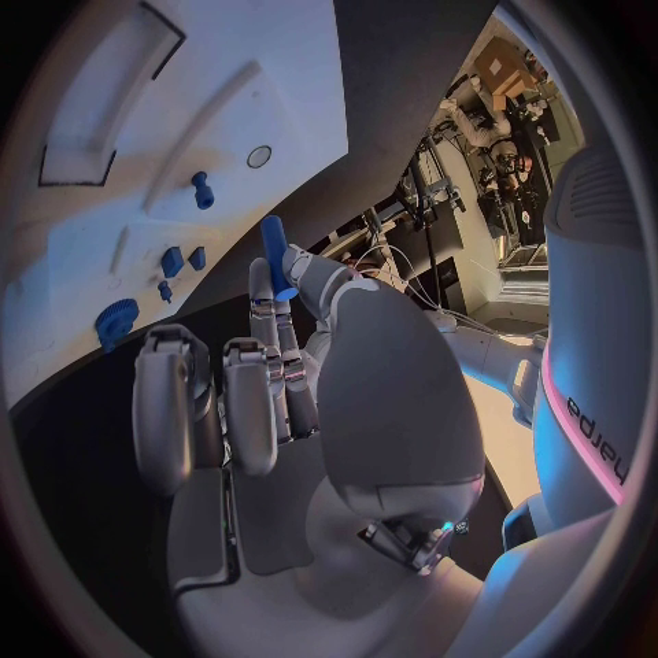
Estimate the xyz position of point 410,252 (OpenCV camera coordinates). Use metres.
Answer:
(0.674, -0.474, 1.299)

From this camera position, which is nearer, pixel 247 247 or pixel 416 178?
pixel 247 247

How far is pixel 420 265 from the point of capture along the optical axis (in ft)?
4.287

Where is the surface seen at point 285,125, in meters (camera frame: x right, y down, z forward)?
(-0.029, -0.126, 0.108)

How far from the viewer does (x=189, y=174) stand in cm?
9.0

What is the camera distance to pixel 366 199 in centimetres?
45.5

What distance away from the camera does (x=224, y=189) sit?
13.0cm

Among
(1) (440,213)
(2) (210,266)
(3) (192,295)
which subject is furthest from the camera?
(1) (440,213)

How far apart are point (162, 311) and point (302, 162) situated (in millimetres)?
301

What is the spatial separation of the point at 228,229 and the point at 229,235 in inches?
0.60

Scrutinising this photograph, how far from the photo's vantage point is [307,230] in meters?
0.429

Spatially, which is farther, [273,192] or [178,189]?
[273,192]

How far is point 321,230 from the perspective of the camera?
494 mm

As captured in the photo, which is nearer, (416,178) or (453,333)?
(453,333)

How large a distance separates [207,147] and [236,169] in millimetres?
37

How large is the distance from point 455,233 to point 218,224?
1.597 meters

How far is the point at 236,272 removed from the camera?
375 millimetres

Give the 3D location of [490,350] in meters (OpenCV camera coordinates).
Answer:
(0.361, 0.037, 0.305)

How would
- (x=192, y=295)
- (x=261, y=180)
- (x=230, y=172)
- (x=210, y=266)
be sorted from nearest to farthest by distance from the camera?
(x=230, y=172) → (x=261, y=180) → (x=210, y=266) → (x=192, y=295)

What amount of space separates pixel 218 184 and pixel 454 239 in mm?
1599

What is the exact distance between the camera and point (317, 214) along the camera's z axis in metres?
0.366

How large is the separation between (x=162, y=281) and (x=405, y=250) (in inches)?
57.89

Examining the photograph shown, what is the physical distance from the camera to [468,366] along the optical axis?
0.339 meters
